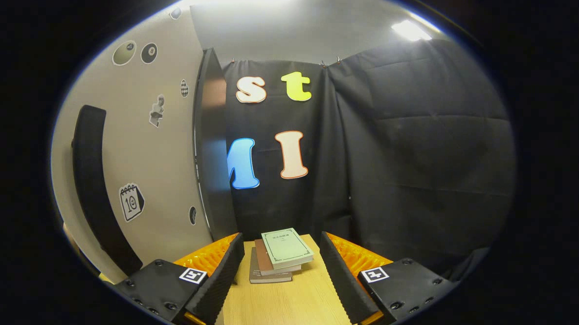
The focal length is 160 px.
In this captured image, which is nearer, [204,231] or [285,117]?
[204,231]

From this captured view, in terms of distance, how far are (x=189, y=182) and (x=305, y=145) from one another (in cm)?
67.4

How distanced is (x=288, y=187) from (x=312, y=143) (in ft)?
1.008

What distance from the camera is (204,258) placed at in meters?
0.080

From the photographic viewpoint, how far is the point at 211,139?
0.385m

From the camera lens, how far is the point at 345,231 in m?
0.865

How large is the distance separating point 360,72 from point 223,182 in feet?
3.254

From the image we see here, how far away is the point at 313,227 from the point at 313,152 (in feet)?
1.651

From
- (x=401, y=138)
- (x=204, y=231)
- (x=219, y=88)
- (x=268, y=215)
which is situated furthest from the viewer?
(x=268, y=215)

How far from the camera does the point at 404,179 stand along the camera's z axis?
2.005ft

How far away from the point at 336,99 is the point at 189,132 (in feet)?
2.894

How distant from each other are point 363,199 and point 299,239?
0.440m

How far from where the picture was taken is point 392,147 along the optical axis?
657mm

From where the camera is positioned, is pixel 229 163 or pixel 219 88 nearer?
pixel 219 88

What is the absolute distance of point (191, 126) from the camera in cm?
29.1

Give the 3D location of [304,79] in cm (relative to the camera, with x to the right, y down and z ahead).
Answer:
(10.8, -62.1, 89.1)

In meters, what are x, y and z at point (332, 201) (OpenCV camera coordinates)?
(0.253, 0.258, 0.860)

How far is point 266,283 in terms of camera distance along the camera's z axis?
378 millimetres

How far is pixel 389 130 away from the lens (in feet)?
2.174

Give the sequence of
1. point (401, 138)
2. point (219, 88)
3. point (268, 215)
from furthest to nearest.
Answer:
point (268, 215)
point (401, 138)
point (219, 88)

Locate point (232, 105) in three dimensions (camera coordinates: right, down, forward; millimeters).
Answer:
(-310, -363, 761)

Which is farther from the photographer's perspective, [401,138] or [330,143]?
[330,143]

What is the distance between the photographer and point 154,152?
0.158 meters
